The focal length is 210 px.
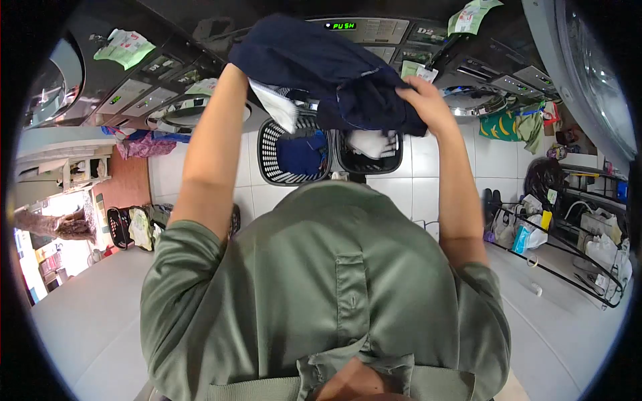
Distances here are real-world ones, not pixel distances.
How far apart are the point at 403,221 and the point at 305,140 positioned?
103.2cm

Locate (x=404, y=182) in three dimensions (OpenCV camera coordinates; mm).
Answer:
(530, -174, 1381)

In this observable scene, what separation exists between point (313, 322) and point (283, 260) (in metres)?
0.063

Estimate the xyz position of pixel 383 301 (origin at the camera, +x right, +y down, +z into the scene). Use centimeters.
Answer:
(5.0, 8.7, 17.0)

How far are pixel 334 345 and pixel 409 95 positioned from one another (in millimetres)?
342

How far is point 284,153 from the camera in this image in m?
1.195

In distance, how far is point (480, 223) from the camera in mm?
275

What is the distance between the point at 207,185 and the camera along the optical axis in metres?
0.235

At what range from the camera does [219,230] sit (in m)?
0.234

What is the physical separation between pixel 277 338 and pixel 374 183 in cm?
142.4

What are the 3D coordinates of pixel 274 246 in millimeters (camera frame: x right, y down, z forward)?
(-52, 37, 191)

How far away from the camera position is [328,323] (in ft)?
0.505

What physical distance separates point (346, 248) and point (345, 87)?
0.234 metres

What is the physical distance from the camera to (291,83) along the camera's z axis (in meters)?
0.271

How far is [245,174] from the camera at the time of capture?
1.415 m

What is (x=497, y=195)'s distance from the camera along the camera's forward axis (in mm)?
1321

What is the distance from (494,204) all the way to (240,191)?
201.7cm

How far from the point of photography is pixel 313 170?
1.251m
